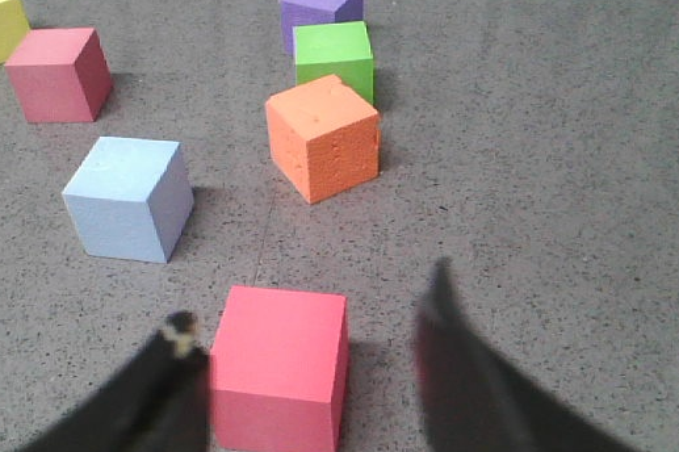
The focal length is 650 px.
If a hook dragged the plain blue block seen at 129,199 horizontally until it lined up with the picture's centre, would it move left or right?
Options: right | left
right
From the camera's view, does putting your hand on the left side of the pink cube seen at 280,350 and pushing move the pink cube seen at 280,350 toward the plain blue block seen at 129,199?
Options: yes | no
no
